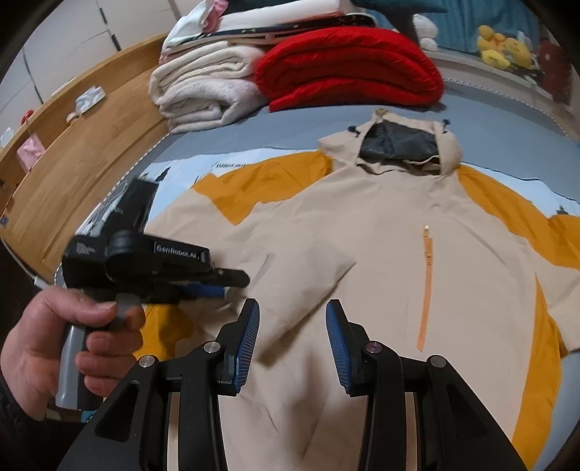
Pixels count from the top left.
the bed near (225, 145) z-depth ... 23.3 in
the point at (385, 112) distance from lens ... 18.2 in
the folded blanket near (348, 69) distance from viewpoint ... 17.9 in
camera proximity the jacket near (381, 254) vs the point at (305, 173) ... The jacket near (381, 254)
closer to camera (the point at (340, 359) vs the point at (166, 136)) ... The point at (340, 359)
